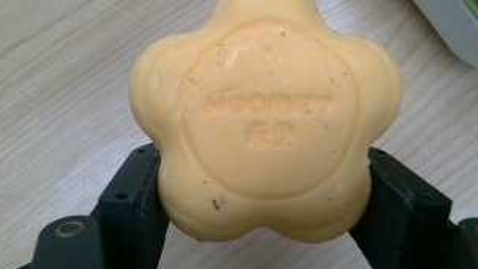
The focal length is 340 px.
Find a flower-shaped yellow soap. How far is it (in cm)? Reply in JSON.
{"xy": [266, 94], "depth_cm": 6.2}
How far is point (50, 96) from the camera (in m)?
0.147
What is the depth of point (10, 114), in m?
0.147
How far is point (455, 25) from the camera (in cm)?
12.1
